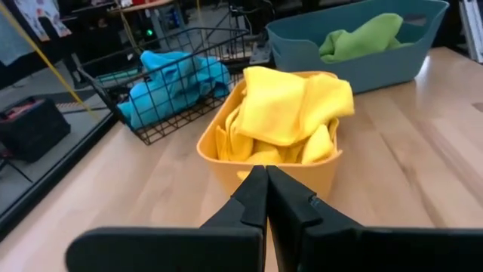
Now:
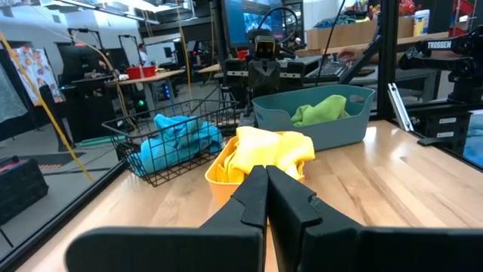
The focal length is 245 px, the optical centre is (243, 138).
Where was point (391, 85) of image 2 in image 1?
out of view
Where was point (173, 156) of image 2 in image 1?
[167, 107]
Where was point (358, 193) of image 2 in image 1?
[413, 162]
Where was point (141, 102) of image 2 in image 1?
[149, 31]
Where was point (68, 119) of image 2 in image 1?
[77, 54]
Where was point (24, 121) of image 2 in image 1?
[38, 57]
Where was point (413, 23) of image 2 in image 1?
out of view
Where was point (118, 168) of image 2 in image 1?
[108, 120]
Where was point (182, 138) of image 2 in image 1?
[175, 84]
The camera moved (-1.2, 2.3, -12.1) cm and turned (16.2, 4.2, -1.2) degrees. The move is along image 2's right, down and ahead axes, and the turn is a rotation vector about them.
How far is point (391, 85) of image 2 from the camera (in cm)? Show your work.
In image 1: out of view, so can't triangulate
Depth ≈ 69.1 cm
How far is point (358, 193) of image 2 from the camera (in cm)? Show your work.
In image 1: (413, 162)
Lens distortion: small
Corrected for the turn = (413, 162) rotated by (-16.2, -4.2, 1.2) degrees = (397, 237)
Parallax in y = 237 - 193 = 44 px
Pixels from centre = 237 - 138 = 99 px
Depth = (focal length · move down - pixels from centre · move ahead) / parallax = (245 · 2.3 - 99 · (-12.1)) / 44 = (563.5 - (-1197.9)) / 44 = 1761.4 / 44 = 40.0 cm
